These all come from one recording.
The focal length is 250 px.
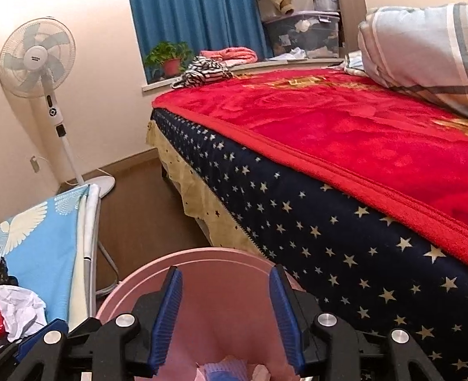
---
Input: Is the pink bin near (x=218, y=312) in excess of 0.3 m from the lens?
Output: yep
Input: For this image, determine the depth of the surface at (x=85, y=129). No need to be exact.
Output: 1.37 m
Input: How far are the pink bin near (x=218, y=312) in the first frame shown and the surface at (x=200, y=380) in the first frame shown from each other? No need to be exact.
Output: 0.18 m
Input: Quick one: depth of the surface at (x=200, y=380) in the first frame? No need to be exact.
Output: 0.38 m
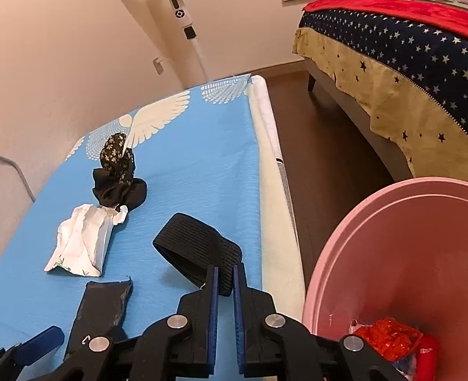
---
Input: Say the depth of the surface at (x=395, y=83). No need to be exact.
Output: 0.33 m
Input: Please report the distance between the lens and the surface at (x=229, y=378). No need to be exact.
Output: 0.11 m
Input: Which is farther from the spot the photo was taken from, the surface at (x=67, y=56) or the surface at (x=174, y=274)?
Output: the surface at (x=67, y=56)
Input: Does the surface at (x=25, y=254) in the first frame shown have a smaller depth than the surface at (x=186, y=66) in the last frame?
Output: yep
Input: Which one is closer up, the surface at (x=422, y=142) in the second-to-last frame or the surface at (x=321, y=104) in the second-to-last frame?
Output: the surface at (x=422, y=142) in the second-to-last frame
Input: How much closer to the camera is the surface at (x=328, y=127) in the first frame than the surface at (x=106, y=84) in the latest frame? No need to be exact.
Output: 0.46 m
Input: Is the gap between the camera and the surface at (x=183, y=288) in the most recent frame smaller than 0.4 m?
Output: yep
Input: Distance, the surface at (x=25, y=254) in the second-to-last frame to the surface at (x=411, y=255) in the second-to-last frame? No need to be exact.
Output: 0.58 m
